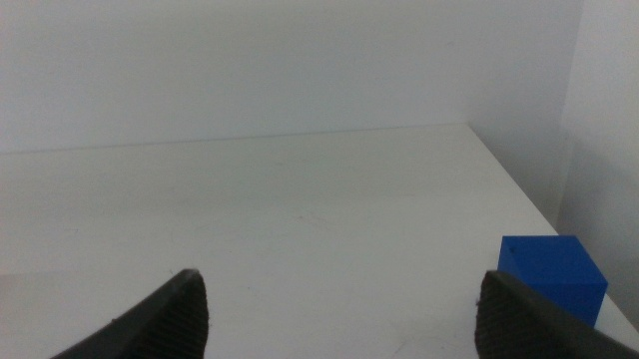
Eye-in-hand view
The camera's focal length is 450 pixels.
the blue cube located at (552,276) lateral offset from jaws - 14cm to the right
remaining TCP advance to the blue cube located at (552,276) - 14cm
